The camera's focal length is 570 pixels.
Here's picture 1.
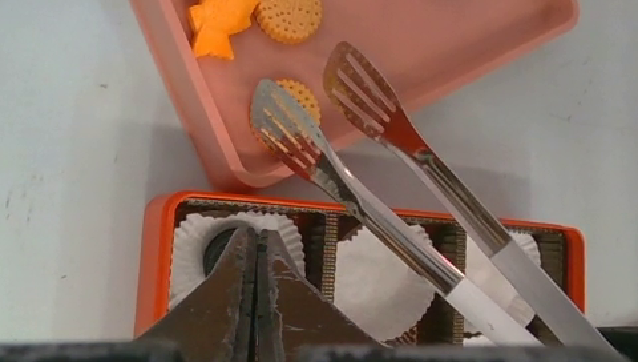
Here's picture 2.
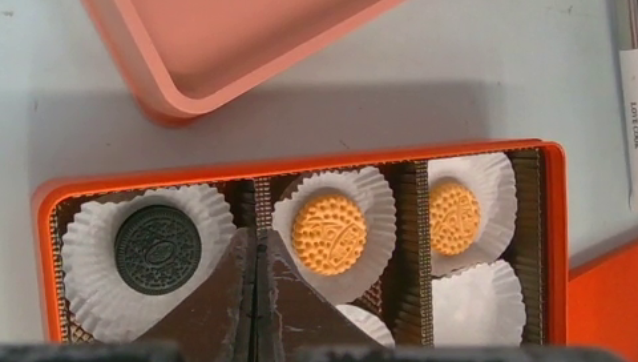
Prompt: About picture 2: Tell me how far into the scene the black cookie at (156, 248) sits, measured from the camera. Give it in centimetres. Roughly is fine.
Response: ~29 centimetres.

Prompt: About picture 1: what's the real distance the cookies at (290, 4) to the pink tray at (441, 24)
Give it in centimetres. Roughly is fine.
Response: ~14 centimetres.

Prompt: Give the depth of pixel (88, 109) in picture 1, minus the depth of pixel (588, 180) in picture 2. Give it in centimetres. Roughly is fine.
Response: -16 centimetres.

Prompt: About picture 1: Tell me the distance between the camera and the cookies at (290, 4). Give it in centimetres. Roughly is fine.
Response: ~38 centimetres.

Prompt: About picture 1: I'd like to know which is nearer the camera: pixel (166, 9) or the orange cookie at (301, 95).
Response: Pixel (166, 9).

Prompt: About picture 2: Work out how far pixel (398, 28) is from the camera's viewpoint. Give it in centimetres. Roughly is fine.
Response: ~38 centimetres.

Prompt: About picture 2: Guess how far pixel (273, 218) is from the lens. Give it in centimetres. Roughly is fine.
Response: ~32 centimetres.

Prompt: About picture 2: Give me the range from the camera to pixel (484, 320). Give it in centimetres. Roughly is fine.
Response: ~43 centimetres.

